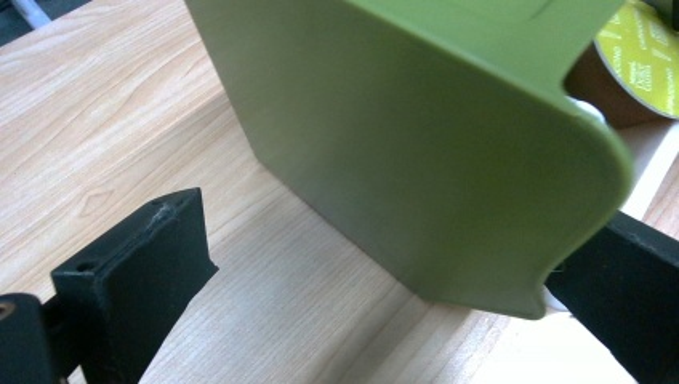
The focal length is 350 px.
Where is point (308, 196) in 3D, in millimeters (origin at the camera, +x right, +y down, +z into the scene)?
(-16, 2, 177)

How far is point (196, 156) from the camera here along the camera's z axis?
0.211 metres

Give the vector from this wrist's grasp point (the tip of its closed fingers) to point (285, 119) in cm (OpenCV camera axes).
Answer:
(-3.0, -3.5, 1.5)

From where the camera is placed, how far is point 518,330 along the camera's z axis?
153 mm

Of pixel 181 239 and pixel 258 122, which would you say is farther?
pixel 258 122

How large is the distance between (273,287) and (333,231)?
0.041 m

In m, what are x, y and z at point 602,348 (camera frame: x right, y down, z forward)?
(0.113, 0.067, 0.148)

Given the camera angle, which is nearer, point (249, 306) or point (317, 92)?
point (317, 92)

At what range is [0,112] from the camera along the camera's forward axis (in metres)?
0.240

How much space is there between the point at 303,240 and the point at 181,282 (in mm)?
102

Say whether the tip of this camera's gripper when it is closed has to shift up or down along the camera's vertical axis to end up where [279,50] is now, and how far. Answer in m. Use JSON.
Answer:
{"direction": "up", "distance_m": 0.047}

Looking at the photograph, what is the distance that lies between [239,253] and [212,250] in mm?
15

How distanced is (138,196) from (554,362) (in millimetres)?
226

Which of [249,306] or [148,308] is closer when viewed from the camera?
[148,308]

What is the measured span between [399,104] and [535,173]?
0.026 m

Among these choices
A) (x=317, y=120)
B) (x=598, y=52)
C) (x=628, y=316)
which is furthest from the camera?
(x=598, y=52)

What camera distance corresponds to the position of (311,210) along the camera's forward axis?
188 mm

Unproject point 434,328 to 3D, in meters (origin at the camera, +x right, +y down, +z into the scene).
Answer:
(0.043, 0.061, 0.156)

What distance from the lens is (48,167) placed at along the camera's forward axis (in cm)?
21.4

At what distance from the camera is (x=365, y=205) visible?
12.8 centimetres

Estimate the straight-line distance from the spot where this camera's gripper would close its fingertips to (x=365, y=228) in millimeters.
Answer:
34

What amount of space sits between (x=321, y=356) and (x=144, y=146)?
166 millimetres

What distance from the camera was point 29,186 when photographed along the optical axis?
207 mm

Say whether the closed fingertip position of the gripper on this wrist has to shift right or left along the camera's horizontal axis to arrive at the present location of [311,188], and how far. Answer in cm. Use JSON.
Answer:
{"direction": "left", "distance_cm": 2.3}

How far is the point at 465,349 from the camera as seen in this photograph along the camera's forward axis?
15.1cm

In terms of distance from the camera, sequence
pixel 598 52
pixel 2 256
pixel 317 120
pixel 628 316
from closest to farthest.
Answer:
1. pixel 628 316
2. pixel 317 120
3. pixel 598 52
4. pixel 2 256

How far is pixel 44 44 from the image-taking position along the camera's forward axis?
274mm
